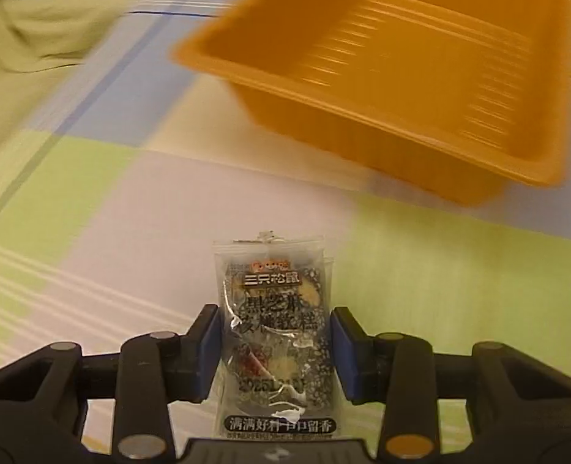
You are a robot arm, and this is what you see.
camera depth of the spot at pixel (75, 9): 857 mm
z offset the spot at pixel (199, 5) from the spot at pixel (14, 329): 182 mm
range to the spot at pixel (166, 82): 327 mm
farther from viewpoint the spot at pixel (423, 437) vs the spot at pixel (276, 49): the spot at pixel (276, 49)
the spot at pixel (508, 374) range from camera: 84 mm
